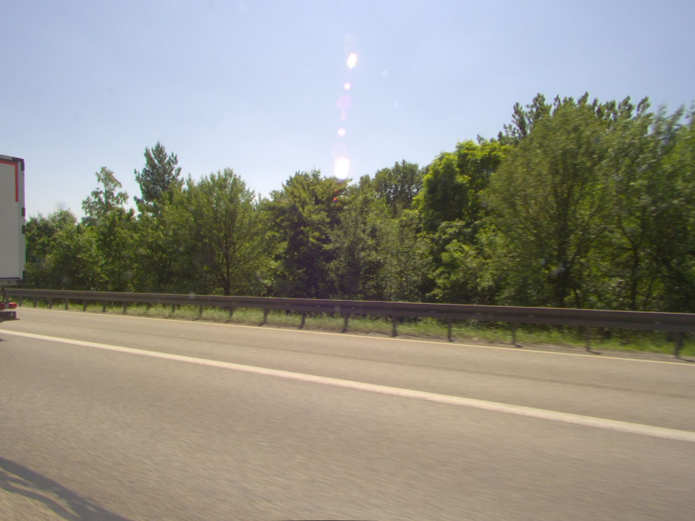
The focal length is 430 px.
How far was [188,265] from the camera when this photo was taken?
69.2 ft

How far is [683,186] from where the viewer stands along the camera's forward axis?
10929 mm

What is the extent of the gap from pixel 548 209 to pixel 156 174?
25.4 meters

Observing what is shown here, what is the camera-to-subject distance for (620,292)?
1561 cm

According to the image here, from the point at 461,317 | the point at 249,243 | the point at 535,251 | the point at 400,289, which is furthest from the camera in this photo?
the point at 249,243

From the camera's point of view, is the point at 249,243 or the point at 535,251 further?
the point at 249,243

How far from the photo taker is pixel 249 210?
20577 mm

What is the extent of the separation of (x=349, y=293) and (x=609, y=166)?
38.0 ft

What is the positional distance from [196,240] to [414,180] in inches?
1132

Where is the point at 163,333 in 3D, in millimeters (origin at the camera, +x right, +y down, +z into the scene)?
(-4460, 1695, 10053)

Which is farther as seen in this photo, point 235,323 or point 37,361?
point 235,323

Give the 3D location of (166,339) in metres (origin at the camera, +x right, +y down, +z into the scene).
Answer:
(-3.98, 1.66, 9.09)

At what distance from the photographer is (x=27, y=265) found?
352 inches

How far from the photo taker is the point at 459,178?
25.0m

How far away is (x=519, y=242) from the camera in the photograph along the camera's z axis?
13.5 metres

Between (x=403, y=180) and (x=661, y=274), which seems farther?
(x=403, y=180)

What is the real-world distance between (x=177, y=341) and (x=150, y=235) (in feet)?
53.1

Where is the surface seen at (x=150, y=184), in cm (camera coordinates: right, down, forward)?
(-1313, -489, 2774)

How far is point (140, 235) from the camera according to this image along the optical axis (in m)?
21.5

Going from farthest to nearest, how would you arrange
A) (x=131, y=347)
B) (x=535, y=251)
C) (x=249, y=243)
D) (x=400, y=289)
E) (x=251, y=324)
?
(x=249, y=243) > (x=400, y=289) > (x=535, y=251) > (x=251, y=324) > (x=131, y=347)

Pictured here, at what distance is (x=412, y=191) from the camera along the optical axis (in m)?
46.4

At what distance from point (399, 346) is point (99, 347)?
5.90 meters

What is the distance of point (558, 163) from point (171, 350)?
12027mm
